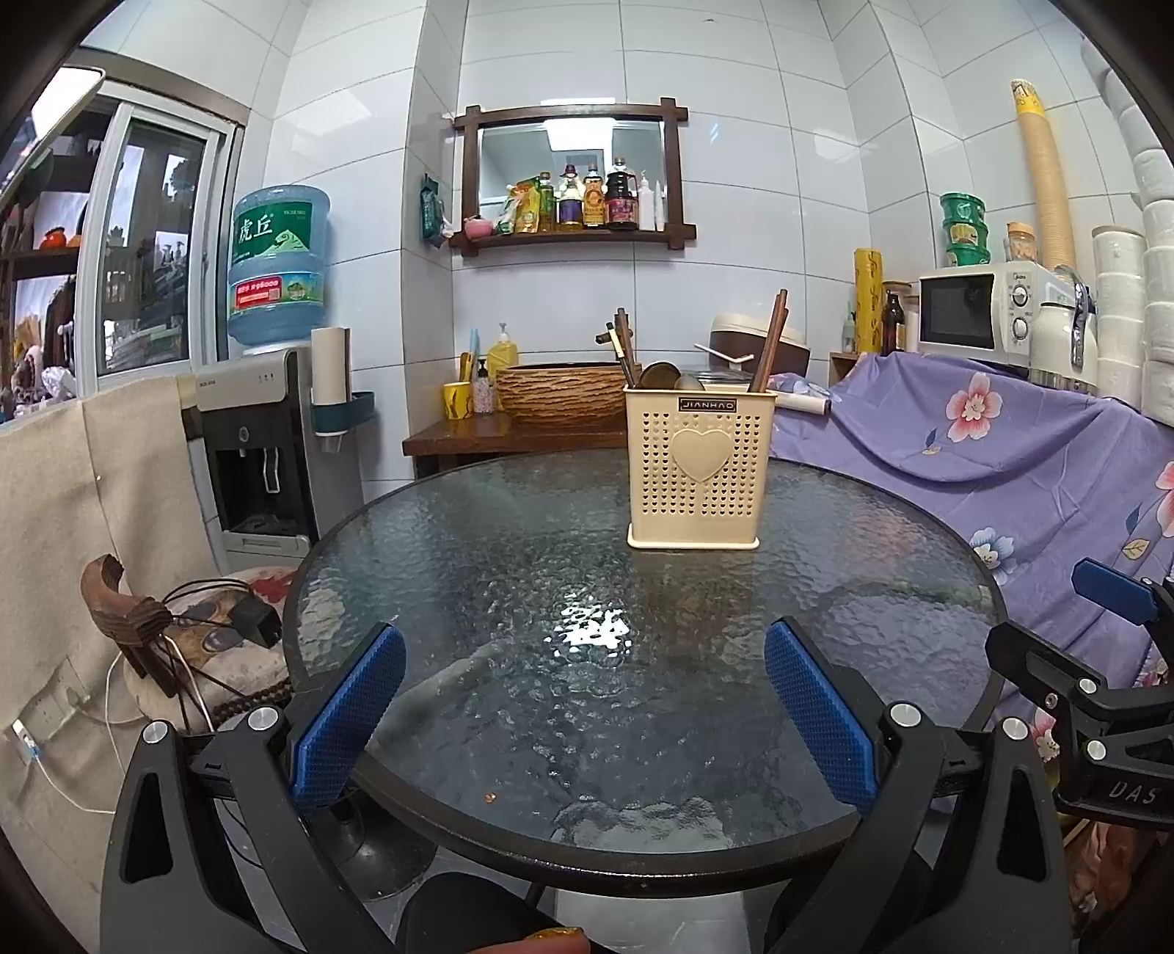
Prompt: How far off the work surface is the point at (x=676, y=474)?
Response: about 7.9 cm

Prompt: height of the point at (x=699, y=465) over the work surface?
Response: about 8.9 cm

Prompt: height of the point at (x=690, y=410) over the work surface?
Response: about 14.1 cm

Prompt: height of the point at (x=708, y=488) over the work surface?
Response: about 6.7 cm

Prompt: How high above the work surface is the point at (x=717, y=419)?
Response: about 13.3 cm

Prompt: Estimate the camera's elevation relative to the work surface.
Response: about 19.9 cm

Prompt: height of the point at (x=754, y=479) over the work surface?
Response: about 7.7 cm

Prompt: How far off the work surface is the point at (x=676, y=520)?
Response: about 3.3 cm

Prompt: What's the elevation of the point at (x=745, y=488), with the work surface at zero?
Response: about 6.7 cm

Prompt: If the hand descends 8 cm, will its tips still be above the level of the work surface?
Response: yes

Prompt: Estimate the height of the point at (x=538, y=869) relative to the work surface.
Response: about 0.0 cm

